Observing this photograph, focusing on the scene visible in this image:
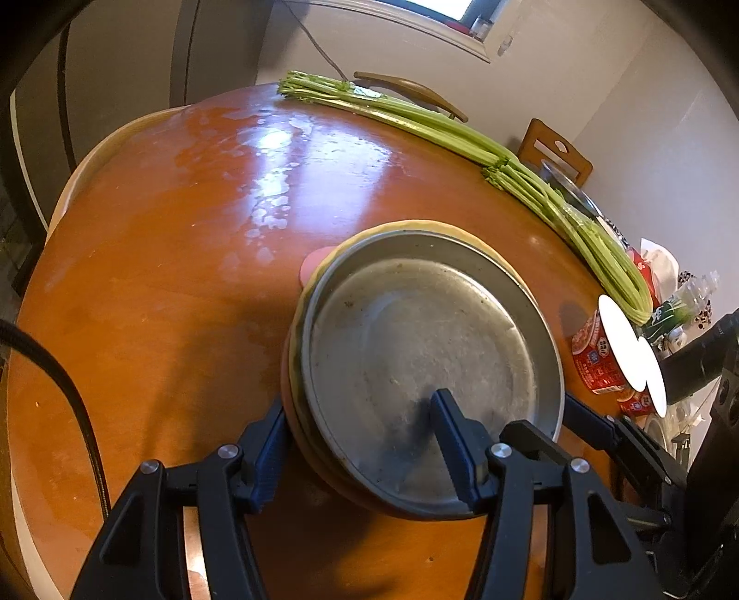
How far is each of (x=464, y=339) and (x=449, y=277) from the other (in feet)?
0.121

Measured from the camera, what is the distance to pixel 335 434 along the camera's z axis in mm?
103

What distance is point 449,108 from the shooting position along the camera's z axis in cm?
88.0

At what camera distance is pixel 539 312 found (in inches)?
5.85

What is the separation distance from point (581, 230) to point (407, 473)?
0.455m

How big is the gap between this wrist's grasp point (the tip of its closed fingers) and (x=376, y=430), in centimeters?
2.2

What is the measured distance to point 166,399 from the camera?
108 millimetres

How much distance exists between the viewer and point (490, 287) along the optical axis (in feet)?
0.522

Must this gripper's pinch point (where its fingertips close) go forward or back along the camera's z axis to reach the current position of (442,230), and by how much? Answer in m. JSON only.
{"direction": "forward", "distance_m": 0.021}

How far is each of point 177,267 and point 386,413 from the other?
0.480 feet

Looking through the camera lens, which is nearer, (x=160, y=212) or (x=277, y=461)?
(x=277, y=461)

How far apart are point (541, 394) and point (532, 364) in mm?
20

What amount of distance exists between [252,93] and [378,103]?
20.0 cm

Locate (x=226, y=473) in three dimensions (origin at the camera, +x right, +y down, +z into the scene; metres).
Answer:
(-0.040, 0.043, 0.065)

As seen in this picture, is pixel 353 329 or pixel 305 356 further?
pixel 353 329

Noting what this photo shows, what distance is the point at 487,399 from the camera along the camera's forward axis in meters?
0.133

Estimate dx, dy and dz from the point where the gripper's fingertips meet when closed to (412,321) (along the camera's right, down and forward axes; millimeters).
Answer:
(22, -36, 8)

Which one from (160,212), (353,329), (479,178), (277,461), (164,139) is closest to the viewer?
(277,461)

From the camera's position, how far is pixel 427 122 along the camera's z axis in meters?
0.355

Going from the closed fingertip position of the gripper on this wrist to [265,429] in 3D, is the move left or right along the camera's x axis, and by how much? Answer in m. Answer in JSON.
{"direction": "left", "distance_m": 0.035}

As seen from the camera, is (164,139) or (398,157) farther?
(398,157)

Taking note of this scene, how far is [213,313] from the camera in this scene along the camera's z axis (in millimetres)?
139

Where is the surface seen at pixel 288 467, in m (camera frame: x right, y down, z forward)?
(-0.036, 0.067, 0.115)

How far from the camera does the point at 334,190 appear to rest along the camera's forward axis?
0.226m

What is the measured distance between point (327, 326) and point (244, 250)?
90 mm

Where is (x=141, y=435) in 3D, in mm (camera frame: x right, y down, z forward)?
(-107, 54, 95)

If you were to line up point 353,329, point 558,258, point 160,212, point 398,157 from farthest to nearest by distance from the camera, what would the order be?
point 558,258, point 398,157, point 160,212, point 353,329
